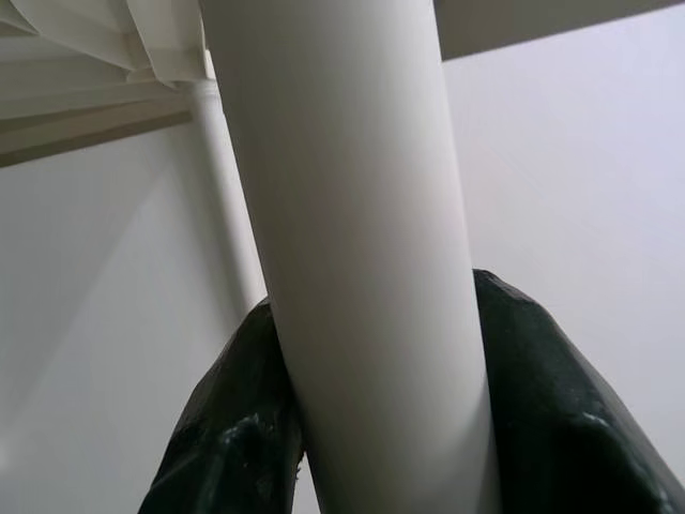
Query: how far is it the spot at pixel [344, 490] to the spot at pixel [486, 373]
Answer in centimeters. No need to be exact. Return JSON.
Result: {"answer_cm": 3}
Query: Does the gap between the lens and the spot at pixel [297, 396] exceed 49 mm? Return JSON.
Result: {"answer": true}
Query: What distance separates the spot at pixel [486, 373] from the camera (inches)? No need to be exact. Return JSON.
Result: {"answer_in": 3}
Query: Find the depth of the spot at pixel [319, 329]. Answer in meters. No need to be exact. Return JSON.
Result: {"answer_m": 0.06}
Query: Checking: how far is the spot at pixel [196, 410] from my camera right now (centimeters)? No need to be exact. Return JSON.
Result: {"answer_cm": 6}
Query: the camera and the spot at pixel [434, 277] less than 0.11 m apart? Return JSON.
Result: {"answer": true}
